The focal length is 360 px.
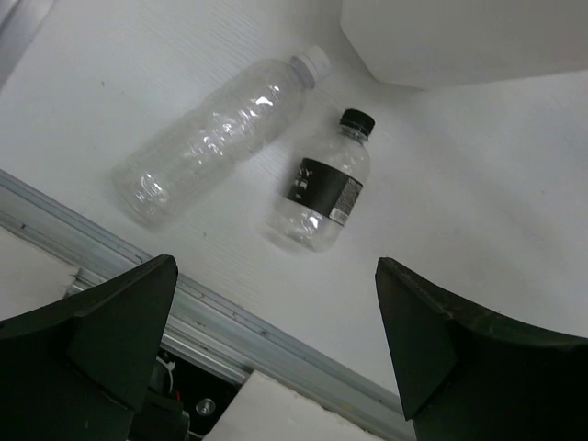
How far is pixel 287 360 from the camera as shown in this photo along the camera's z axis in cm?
40.6

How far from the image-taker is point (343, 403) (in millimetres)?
429

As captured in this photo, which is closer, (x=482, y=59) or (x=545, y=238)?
(x=482, y=59)

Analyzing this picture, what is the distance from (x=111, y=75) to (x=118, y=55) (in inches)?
0.75

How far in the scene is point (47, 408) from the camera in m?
0.073

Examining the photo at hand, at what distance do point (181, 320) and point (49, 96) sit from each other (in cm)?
24.3

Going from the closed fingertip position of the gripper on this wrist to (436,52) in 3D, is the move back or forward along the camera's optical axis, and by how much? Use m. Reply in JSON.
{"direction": "forward", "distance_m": 0.092}

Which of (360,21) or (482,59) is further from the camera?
(360,21)

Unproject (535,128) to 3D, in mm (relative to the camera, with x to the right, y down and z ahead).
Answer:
(286, -110, 411)

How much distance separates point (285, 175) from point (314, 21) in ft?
0.494

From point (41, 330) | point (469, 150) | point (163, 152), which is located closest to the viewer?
point (41, 330)

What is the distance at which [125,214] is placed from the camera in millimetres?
346

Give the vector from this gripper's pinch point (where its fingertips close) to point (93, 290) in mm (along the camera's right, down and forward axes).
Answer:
(-50, 2, -47)

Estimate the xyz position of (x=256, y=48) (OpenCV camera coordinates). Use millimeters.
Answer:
(-29, -167, 340)

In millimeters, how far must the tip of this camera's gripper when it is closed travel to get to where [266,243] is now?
228

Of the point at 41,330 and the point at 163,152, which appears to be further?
the point at 163,152

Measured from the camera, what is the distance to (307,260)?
0.388 meters

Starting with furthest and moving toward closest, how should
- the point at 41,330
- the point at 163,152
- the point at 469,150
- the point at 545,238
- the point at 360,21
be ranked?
the point at 545,238 > the point at 469,150 > the point at 163,152 > the point at 360,21 > the point at 41,330

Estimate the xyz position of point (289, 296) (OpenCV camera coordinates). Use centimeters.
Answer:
(0.3, 7.8, 39.2)

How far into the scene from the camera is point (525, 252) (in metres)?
0.439

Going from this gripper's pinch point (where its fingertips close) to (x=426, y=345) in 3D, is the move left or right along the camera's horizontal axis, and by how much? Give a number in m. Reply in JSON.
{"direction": "right", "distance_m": 0.042}

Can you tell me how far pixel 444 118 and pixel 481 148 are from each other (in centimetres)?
5.9

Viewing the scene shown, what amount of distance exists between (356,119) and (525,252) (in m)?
0.287

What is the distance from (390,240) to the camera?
0.402 m

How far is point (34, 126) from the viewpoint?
31.7 cm

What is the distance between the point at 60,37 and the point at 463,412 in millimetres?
386

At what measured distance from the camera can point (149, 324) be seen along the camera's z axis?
0.405ft
